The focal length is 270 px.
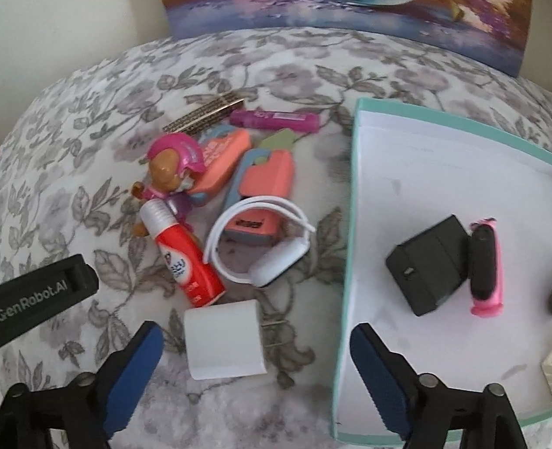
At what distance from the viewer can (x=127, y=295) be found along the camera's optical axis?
176mm

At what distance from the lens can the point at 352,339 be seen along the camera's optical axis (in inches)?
3.97

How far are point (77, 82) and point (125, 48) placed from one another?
0.436 ft

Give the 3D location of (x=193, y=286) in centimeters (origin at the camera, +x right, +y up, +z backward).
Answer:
(-4.9, -3.7, -15.2)

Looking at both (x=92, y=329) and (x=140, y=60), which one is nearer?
(x=92, y=329)

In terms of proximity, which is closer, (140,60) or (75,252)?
(75,252)

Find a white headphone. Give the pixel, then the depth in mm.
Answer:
(279, 262), 145 mm

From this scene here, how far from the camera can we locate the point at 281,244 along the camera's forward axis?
0.152 meters

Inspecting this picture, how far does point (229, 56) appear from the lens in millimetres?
308

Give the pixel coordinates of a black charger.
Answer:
[428, 264]

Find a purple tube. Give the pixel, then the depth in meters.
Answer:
(276, 119), 0.221 meters

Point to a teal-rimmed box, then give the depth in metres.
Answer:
[352, 222], 0.147 metres

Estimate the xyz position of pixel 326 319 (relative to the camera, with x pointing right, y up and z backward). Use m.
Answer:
(0.031, -0.057, -0.155)

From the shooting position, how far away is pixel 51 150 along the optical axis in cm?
29.2

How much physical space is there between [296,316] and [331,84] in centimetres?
22.8

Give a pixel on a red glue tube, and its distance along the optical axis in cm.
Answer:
[186, 258], 15.2 cm

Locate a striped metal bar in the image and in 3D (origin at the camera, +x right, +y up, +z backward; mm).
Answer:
[206, 116], at (-63, 102, -230)

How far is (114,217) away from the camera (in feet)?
0.691

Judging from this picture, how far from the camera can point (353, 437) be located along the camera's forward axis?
0.102m

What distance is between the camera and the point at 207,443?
12.4 centimetres

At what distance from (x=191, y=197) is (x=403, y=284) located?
0.514 feet

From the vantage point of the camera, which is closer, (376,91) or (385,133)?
(385,133)

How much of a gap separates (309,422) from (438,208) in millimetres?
171
